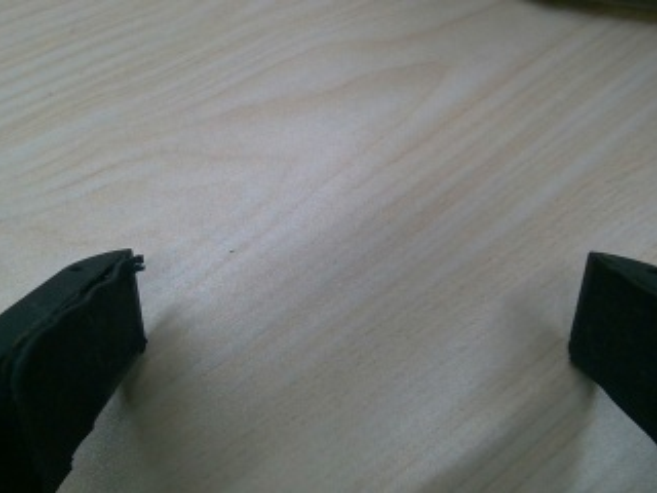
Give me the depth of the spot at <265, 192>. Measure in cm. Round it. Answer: 11 centimetres
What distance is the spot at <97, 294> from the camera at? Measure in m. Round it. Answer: 0.07 metres
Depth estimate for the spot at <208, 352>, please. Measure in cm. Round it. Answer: 10 centimetres
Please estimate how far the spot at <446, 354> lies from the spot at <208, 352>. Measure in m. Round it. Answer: 0.05 metres
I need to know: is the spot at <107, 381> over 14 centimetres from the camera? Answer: no
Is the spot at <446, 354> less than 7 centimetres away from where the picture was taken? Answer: no
